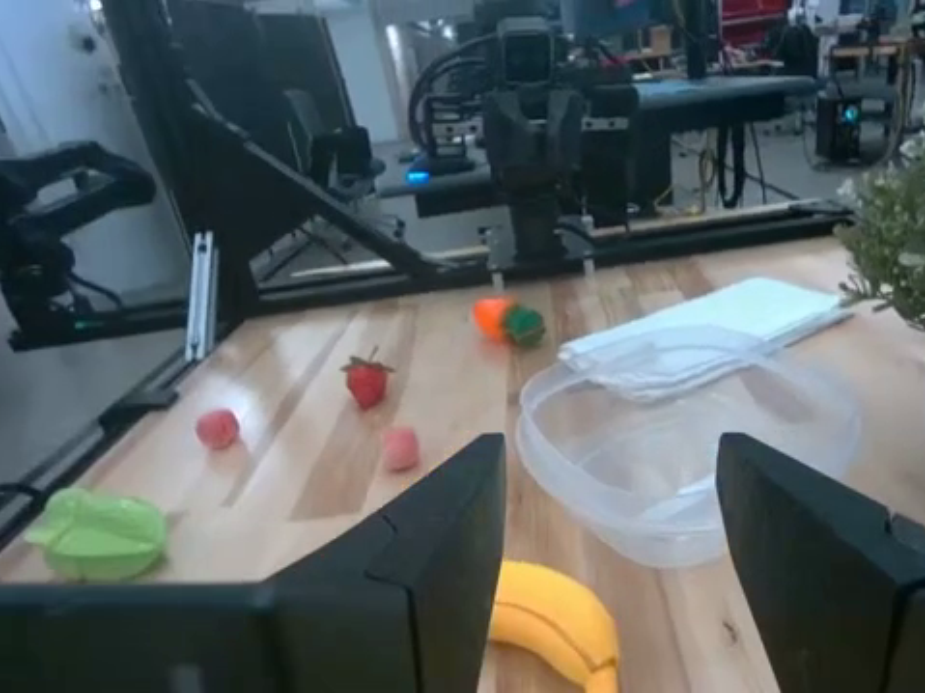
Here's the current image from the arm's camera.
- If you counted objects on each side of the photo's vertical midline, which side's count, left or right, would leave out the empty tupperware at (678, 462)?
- left
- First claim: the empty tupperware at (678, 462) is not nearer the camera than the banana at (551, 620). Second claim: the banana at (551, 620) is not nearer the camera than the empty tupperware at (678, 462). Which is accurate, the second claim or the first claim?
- the first claim
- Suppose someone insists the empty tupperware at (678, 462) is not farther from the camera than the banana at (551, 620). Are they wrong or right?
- wrong
